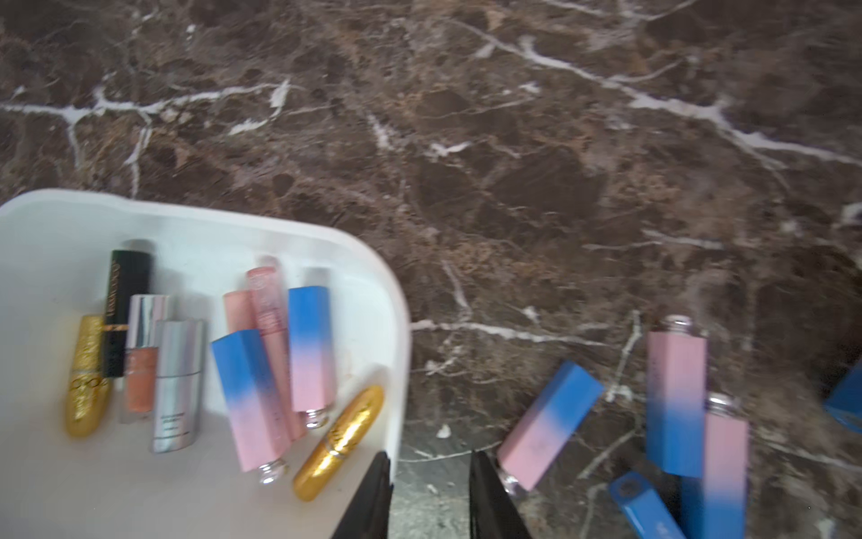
What's the sideways correction so the jaws line up with the gold lipstick near (x=342, y=439)? Measure in millimeters. Positive means left.
+52
Looking down the gripper's axis, how far ahead of the tips is the gold lipstick near (x=342, y=439)? Measure in millimeters.
56
